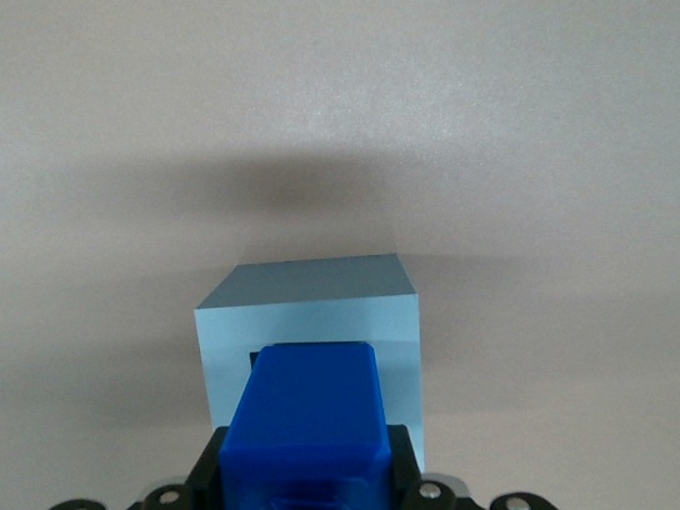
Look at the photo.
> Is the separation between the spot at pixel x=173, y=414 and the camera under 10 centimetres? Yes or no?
no
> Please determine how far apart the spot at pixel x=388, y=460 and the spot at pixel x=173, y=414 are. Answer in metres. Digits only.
0.205
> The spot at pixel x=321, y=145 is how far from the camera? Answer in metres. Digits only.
0.259
